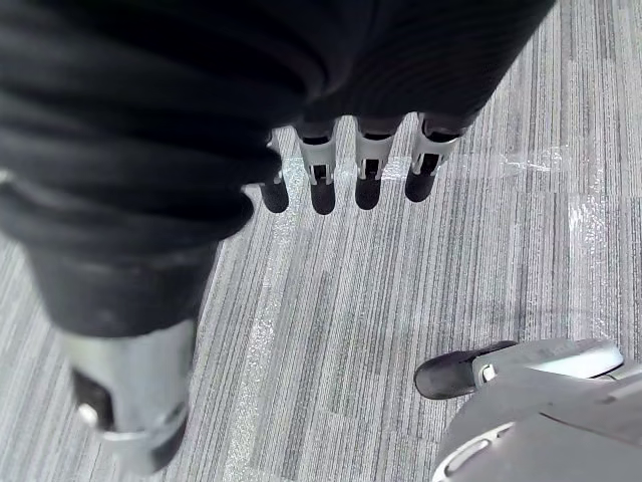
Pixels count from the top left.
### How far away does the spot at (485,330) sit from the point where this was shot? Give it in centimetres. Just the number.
51.2

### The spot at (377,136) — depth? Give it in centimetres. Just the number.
13.1

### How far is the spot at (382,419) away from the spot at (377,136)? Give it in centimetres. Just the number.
51.1

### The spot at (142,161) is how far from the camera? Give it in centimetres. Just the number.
5.2

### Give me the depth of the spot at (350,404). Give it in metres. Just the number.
0.524

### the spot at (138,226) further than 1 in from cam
Yep.

